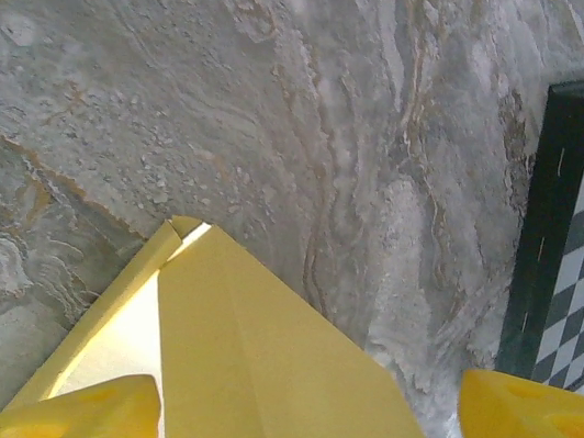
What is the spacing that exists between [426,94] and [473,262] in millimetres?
165

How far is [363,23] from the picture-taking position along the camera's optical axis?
0.757ft

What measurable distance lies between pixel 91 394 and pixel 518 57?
33.9 cm

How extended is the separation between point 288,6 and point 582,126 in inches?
10.09

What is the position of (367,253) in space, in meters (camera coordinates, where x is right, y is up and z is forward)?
(0.051, -0.023, 0.290)

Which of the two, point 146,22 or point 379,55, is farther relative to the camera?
point 379,55

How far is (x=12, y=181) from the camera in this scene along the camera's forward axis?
16.9cm

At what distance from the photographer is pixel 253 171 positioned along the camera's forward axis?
224 millimetres

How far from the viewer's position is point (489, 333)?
0.422 meters

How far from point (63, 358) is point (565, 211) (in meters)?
0.372

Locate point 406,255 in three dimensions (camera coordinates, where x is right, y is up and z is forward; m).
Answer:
(0.084, -0.027, 0.313)

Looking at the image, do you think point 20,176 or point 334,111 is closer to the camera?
point 20,176

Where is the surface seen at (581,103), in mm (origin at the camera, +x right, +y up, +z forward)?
(219, 87, 322)

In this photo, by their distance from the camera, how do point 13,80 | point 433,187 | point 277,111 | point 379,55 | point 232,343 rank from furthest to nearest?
point 433,187, point 379,55, point 277,111, point 13,80, point 232,343

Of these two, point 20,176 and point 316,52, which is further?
point 316,52

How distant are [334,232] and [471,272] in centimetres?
16.8

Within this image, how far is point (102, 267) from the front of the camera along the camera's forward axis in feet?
0.651

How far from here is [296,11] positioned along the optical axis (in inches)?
8.21

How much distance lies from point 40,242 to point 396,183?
0.205 meters

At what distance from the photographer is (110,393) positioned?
79 mm

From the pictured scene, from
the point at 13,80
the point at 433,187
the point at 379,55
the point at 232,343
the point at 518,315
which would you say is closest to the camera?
the point at 232,343

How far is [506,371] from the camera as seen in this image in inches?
17.40

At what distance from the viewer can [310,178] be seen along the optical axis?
0.245 metres
